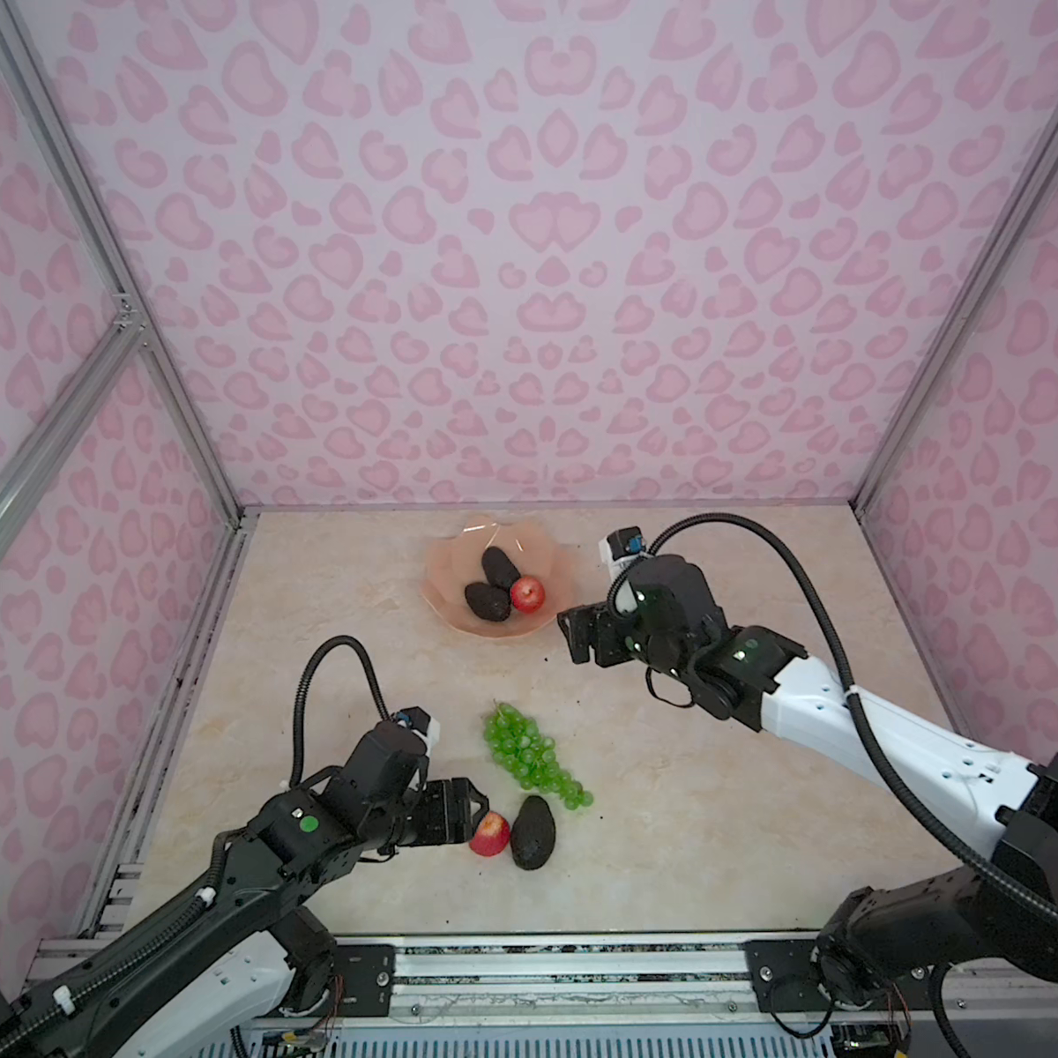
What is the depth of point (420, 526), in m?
1.215
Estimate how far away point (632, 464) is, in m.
1.200
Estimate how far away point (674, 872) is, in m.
0.828
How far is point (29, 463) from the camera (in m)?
0.735
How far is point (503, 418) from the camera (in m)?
1.124
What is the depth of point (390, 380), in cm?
106.8
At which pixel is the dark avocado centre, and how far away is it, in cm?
(532, 841), 80.0 cm
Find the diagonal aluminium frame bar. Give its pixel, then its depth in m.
(122, 333), 0.908 m
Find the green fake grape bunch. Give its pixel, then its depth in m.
(511, 736), 0.907 m
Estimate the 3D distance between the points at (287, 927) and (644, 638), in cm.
46.1
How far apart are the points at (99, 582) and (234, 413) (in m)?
0.357
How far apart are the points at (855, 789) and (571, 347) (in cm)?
75.4
